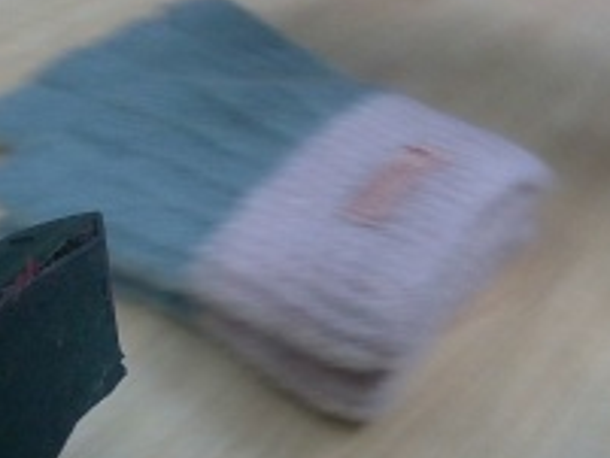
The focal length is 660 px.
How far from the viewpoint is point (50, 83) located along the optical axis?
22.2cm

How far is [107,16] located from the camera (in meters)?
0.27

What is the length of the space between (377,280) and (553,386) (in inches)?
2.03

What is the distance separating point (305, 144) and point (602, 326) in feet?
0.31

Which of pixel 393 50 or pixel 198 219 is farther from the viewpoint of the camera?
pixel 393 50

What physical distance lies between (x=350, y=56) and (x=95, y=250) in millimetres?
183

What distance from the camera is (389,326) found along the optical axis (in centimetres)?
14.4

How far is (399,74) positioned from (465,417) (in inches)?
5.40

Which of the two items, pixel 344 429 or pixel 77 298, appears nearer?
pixel 77 298

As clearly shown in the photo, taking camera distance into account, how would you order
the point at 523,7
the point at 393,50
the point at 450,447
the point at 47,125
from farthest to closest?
the point at 523,7 > the point at 393,50 > the point at 47,125 > the point at 450,447

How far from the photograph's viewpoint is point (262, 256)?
0.16m

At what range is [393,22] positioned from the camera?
0.27m

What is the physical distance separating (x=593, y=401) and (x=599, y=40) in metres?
0.17

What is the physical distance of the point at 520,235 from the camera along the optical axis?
18.3cm

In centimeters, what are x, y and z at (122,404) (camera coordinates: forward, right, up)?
(15.5, -4.1, -4.0)

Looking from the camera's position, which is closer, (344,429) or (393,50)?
(344,429)

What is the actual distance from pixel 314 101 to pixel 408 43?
0.07 m

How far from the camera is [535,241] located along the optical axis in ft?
0.61

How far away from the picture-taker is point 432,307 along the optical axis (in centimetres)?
15.4

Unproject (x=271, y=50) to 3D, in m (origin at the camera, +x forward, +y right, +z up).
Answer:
(0.229, -0.011, 0.062)

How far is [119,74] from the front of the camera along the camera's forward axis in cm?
22.0

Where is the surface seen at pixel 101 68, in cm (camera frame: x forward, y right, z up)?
(22.3, -6.6, 5.3)

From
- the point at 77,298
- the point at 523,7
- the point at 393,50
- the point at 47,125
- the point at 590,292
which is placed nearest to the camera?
the point at 77,298
